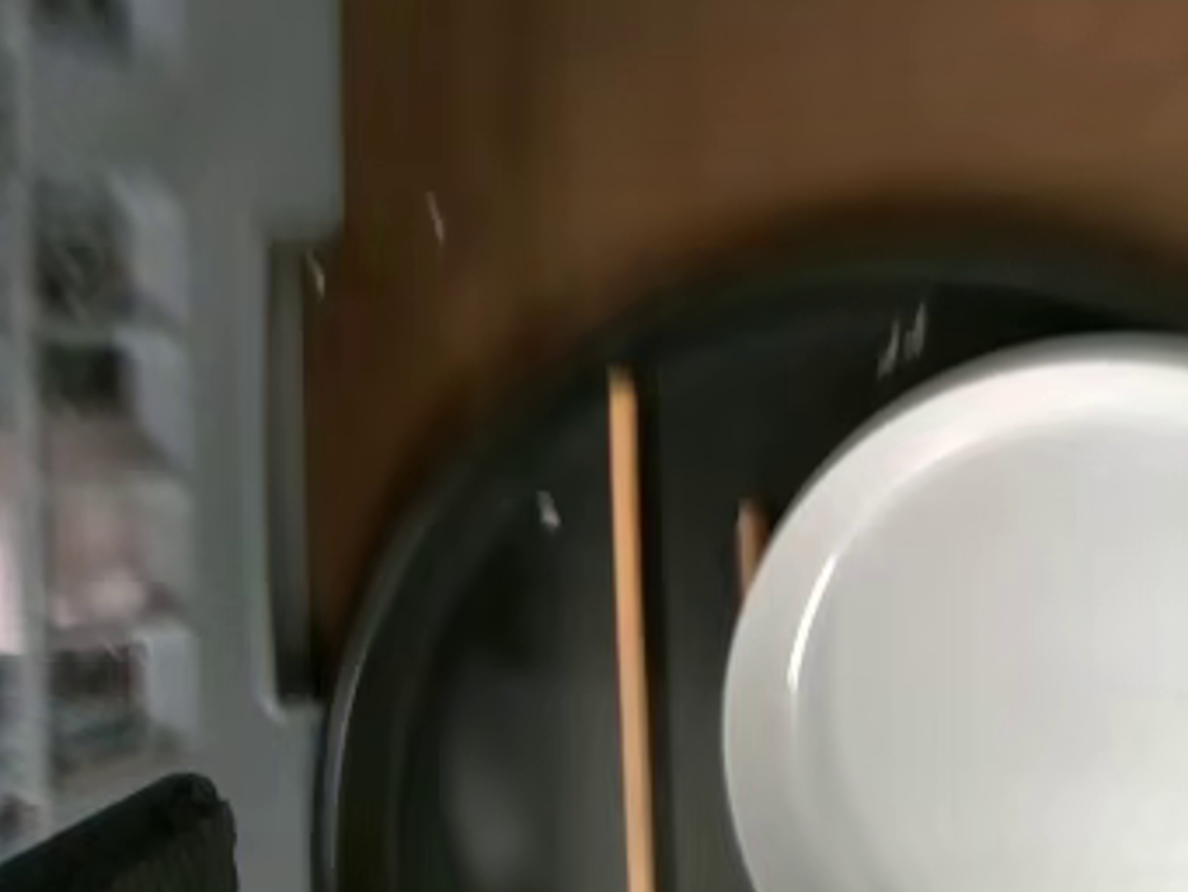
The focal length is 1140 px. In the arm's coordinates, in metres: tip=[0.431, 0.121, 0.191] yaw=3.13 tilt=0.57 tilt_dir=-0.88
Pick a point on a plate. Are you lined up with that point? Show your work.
Plate: pixel (1158, 601)
Where the gripper would land: (1073, 574)
Offset right in the picture ≈ 0.019 m
Offset up in the picture ≈ -0.006 m
Picture right, in the arm's axes = (cos(yaw), sin(yaw)) = (cos(3.13), sin(3.13)) = (-1.000, 0.012)
Picture up, in the arm's axes = (-sin(yaw), cos(yaw)) = (-0.012, -1.000)
Move = offset right × picture right + offset up × picture up = 0.019 × (-1.000, 0.012) + (-0.006) × (-0.012, -1.000) = (-0.019, 0.006) m
Target = tip + move = (0.431, 0.121) + (-0.019, 0.006) = (0.412, 0.127) m
Distance to move = √((-0.019)² + 0.006²) = 0.01992 m
Lined up (within 0.02 m)? 0.01992 < 0.02, so yes
